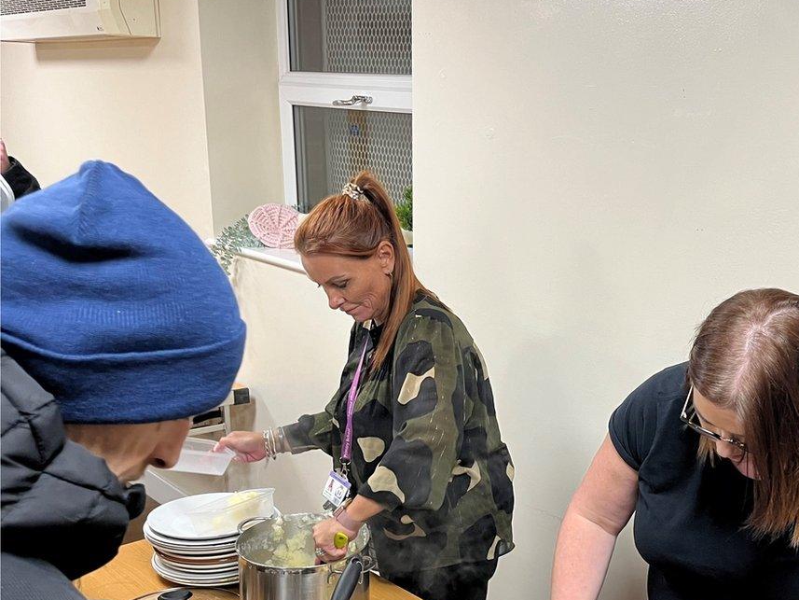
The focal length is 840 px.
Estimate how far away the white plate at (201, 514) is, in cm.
189.0
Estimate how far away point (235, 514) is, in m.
1.946
